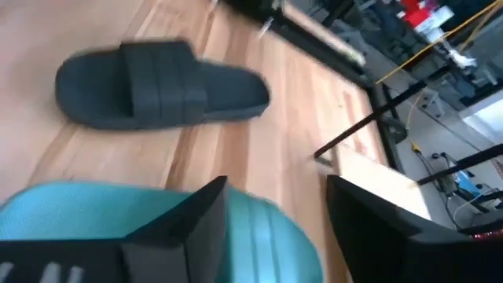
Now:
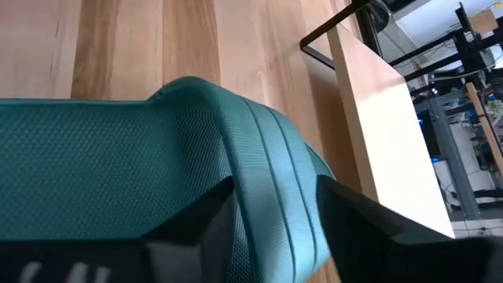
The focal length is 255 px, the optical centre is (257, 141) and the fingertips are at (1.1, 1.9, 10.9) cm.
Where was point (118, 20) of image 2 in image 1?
[193, 149]
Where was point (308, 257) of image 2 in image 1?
out of view
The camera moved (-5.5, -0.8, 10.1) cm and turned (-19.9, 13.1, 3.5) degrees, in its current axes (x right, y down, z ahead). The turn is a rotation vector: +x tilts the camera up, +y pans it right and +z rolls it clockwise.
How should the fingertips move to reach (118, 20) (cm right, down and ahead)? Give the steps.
Match in image 1: (193, 149)
Lens distortion: small
With the camera's turn undone = (193, 149) rotated by (19.9, -13.1, -3.5) degrees = (118, 60)
Shift in y = 60 - 20 = 40 px
Pixels from centre = 60 - 141 = -81 px
Depth = (focal length * move down - pixels from centre * move ahead) / shift = (255 * (-0.8) - (-81) * 10.1) / 40 = (-204 - (-818.1)) / 40 = 614.1 / 40 = 15.4 cm
Right of the camera ≈ -8.6 cm
Down from the camera ≈ -7.4 cm
Offset = (right, down, depth) - fingertips = (-8.6, -7.4, 15.4) - (1.1, 1.9, 10.9) = (-9.7, -9.3, 4.5) cm
Is that point where the fingertips would close? no
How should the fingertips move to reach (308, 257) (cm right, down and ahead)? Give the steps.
Match in image 1: out of view, so can't triangulate
Estimated depth ≈ 11.0 cm
Right of the camera = (x - centre x) * depth / focal length = (308 - 257) * 11.0 / 255 = 2.2 cm
Down from the camera = (y - centre y) * depth / focal length = (257 - 141) * 11.0 / 255 = 5.0 cm
Offset = (right, down, depth) - fingertips = (2.2, 5.0, 11.0) - (1.1, 1.9, 10.9) = (1.1, 3.1, 0.1) cm
Is that point where the fingertips would close? no
